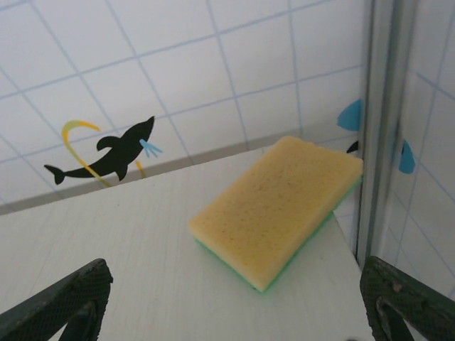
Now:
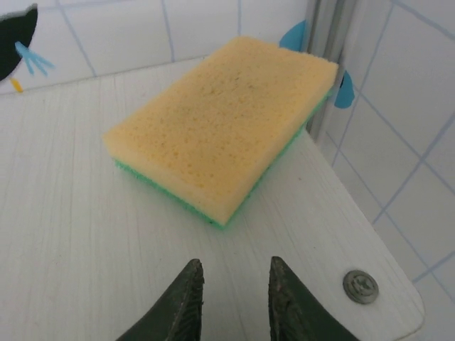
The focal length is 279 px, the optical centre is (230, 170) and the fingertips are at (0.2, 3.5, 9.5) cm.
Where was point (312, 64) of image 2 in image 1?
[340, 161]
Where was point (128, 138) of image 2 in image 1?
[202, 225]
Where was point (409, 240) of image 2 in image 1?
out of view
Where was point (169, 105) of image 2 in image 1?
[230, 200]
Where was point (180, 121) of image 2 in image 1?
[236, 213]
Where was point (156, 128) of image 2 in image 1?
[220, 218]
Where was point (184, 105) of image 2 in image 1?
[240, 200]
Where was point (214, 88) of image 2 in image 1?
[262, 185]
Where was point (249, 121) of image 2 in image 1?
[284, 213]
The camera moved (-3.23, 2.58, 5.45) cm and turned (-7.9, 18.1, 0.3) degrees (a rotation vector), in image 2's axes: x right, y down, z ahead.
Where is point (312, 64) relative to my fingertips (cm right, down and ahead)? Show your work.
In image 1: (340, 161)
Lens distortion: small
Corrected for the turn = (340, 161) rotated by (7.9, -18.1, -0.3) degrees = (247, 123)
Shift in x = 247 − 312 = -65 px
Pixels from centre = 247 − 230 = 17 px
Depth = (focal length × move right − pixels from centre × move ahead) ÷ shift = (279 × (-3.23) − 17 × 5.45) ÷ (-65) = (-901.17 − 92.65) ÷ (-65) = -993.82 ÷ (-65) = 15.3 cm
Right of the camera = (x − centre x) × depth ÷ focal length = (312 − 230) × 15.3 ÷ 279 = 4.5 cm
Down from the camera = (y − centre y) × depth ÷ focal length = (64 − 170) × 15.3 ÷ 279 = -5.8 cm
Offset = (right, down, depth) − fingertips = (4.5, -5.8, 15.3) − (0.2, 3.5, 9.5) = (4.3, -9.3, 5.8) cm
If I closed now, would that point be between the fingertips? no
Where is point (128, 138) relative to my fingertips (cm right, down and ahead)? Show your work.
In image 1: (202, 225)
Lens distortion: small
Corrected for the turn = (202, 225) rotated by (7.9, -18.1, -0.3) degrees = (108, 189)
Shift in y = 189 − 138 = 51 px
Pixels from centre = 189 − 170 = 19 px
Depth = (focal length × move down − pixels from centre × move ahead) ÷ shift = (279 × 2.58 − 19 × 5.45) ÷ 51 = (719.82 − 103.55) ÷ 51 = 616.27 ÷ 51 = 12.1 cm
Right of the camera = (x − centre x) × depth ÷ focal length = (128 − 230) × 12.1 ÷ 279 = -4.4 cm
Down from the camera = (y − centre y) × depth ÷ focal length = (138 − 170) × 12.1 ÷ 279 = -1.4 cm
Offset = (right, down, depth) − fingertips = (-4.4, -1.4, 12.1) − (0.2, 3.5, 9.5) = (-4.6, -4.9, 2.6) cm
If I closed now, would that point be between the fingertips? no
